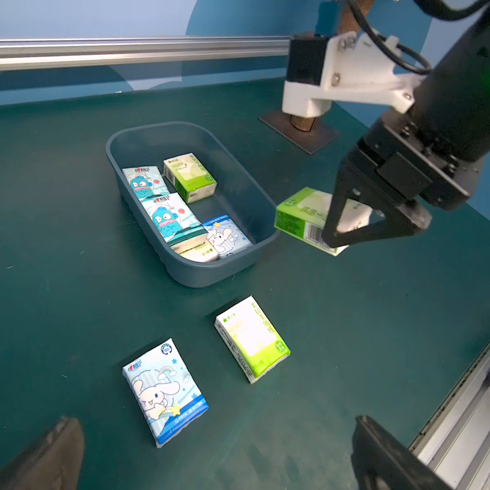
### Hey, the place where the blue cartoon pack at column 170, row 215 is: how would the lime green pack at column 189, row 176 have to move to get there, in the camera's left/right, up/down and forward/back?
1.7 cm to the left; 6.5 cm down; 6.9 cm back

### Starting from the grey-blue storage box at column 212, row 276, which way in the image do you go to reach the lime green pack at column 189, row 176: up or down?
up

### In the robot's view, is the lime green pack at column 189, row 176 wider than 6 cm? (Y/N)
Y

